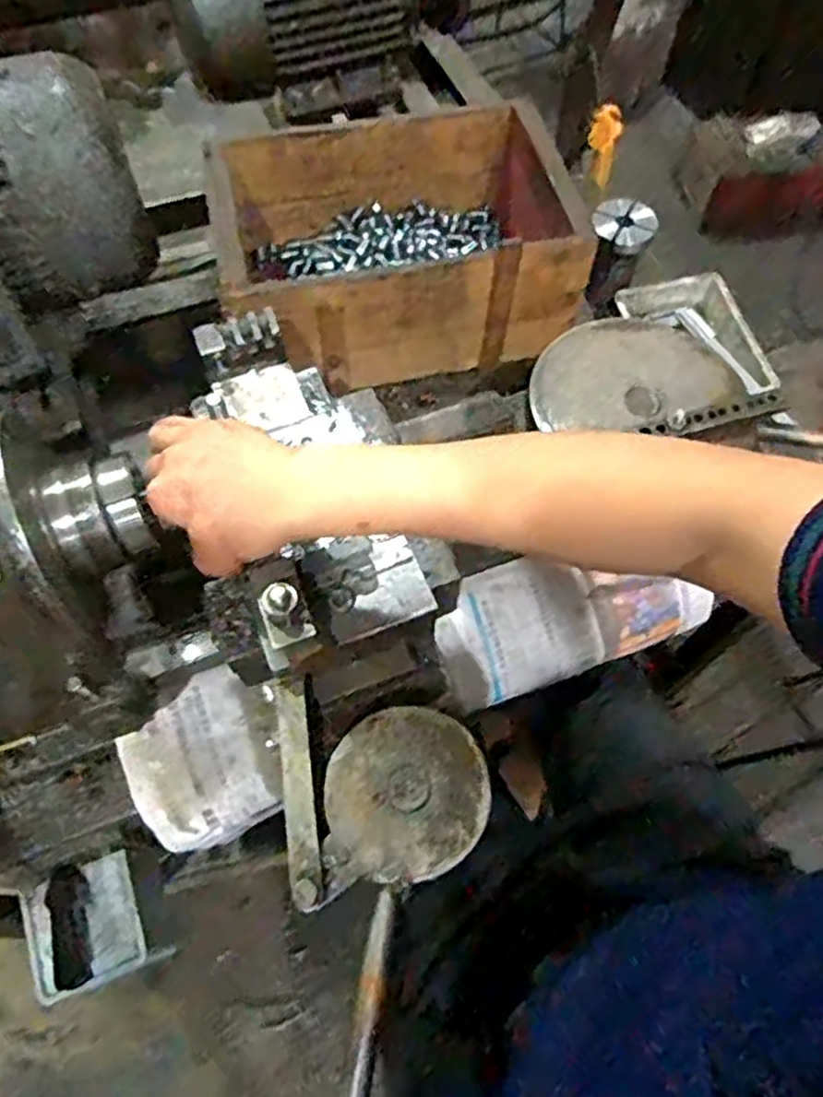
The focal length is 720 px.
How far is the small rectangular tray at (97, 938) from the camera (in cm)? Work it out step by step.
Opposite edges: (39, 1003), (173, 944)
Actual span ≈ 12.3 cm
Span in the image = √((173 − 39)² + (1003 − 944)²) = 146 px
Distance from the camera = focal length × actual span / span in the image = 720 × 12.3 / 146 = 60.7 cm
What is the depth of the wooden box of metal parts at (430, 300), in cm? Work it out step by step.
Opposite edges: (217, 271), (590, 220)
Actual span ≈ 40.0 cm
Span in the image = √((590 − 217)² + (271 − 220)²) = 376 px
Distance from the camera = focal length × actual span / span in the image = 720 × 40.0 / 376 = 76.6 cm
